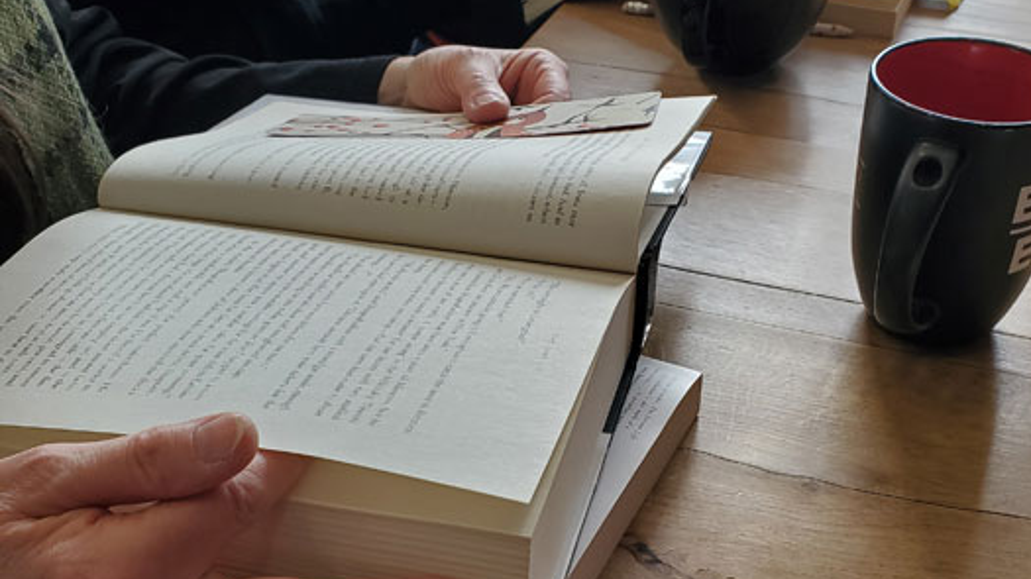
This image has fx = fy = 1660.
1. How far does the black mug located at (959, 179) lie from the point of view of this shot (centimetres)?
About 61.7 cm.
